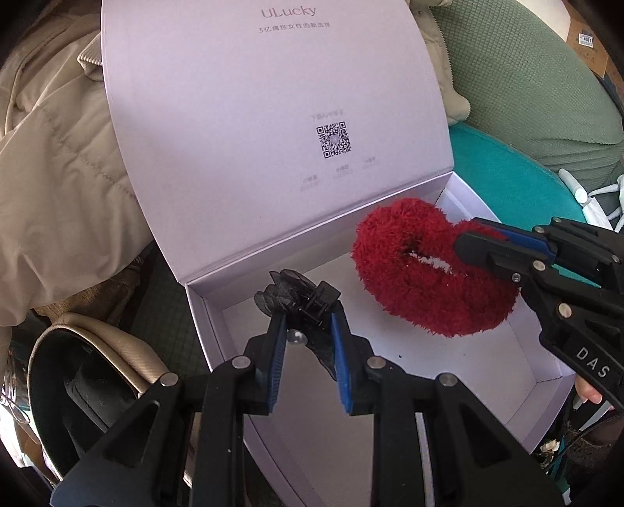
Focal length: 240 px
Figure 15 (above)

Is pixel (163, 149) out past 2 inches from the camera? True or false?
True
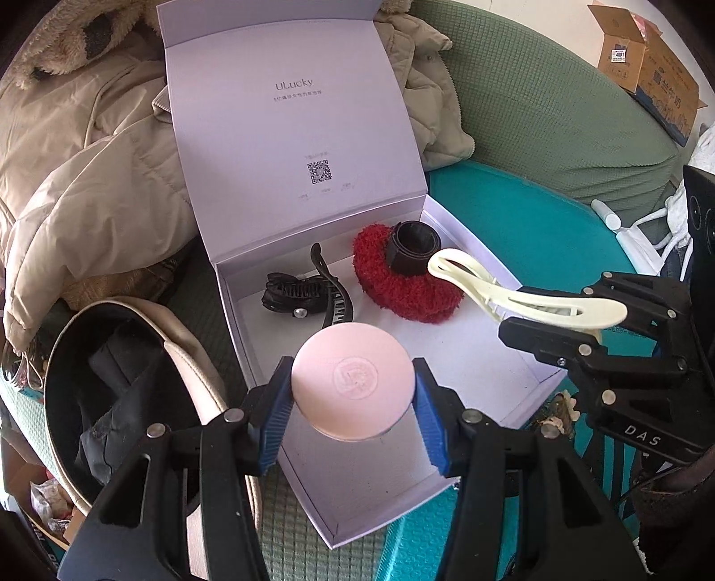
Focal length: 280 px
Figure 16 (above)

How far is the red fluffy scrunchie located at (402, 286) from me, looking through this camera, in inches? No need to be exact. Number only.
9
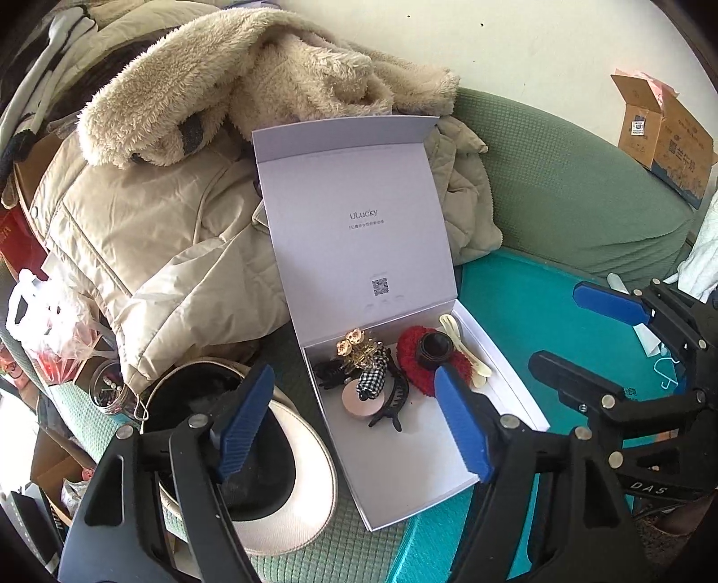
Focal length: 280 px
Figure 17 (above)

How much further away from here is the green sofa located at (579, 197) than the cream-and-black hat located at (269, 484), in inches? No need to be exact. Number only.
9
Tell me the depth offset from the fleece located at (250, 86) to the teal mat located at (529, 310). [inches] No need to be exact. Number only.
8
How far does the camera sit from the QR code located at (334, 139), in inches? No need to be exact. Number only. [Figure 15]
5
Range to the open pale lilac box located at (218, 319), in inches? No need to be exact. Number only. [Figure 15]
6
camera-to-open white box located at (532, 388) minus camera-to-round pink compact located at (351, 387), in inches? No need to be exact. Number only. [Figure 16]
4
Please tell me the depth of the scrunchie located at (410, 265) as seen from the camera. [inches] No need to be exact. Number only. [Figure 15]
5
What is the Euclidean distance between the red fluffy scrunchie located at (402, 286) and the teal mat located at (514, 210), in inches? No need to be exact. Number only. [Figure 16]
12
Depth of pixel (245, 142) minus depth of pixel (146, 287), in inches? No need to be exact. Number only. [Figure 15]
-3
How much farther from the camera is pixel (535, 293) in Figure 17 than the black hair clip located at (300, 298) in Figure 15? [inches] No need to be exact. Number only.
13
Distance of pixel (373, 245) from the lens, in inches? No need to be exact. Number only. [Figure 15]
5
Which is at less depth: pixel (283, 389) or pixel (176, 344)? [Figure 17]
pixel (176, 344)
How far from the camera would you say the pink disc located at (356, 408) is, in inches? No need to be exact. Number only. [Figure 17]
12
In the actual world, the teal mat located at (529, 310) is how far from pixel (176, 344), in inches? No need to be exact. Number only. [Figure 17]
21
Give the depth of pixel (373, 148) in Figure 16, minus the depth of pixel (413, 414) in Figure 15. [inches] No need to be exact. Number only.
7
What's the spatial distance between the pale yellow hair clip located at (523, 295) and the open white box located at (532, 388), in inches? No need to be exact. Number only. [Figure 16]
6
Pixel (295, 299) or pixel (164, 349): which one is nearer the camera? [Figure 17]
pixel (164, 349)
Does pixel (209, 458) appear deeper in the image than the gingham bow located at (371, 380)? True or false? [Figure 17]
False
